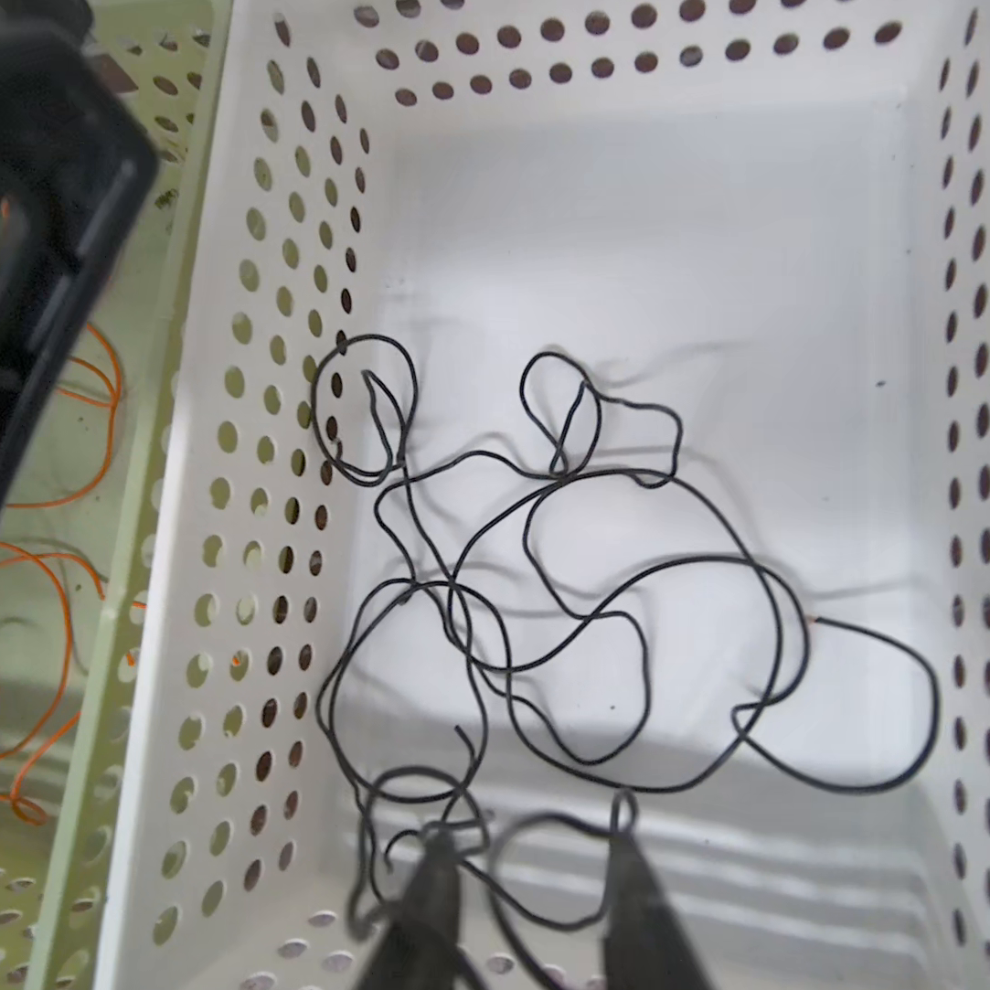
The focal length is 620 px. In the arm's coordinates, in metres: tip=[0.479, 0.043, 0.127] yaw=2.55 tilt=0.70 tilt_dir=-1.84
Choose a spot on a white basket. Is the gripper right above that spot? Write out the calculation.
White basket: at (733, 226)
Where the gripper would land: (606, 738)
Offset right in the image ≈ 0.049 m
Offset up in the image ≈ 0.160 m
Image right, in the arm's axes = (cos(yaw), sin(yaw)) = (cos(2.55), sin(2.55)) = (-0.830, 0.558)
Image up, in the arm's axes = (-sin(yaw), cos(yaw)) = (-0.558, -0.830)
Move = offset right × image right + offset up × image up = 0.049 × (-0.830, 0.558) + 0.160 × (-0.558, -0.830) = (-0.130, -0.105) m
Goal = tip + move = (0.479, 0.043) + (-0.130, -0.105) = (0.349, -0.062) m
Distance to move = √((-0.130)² + (-0.105)²) = 0.167 m
Lined up (within 0.02 m)? 0.167 ≥ 0.02, so no
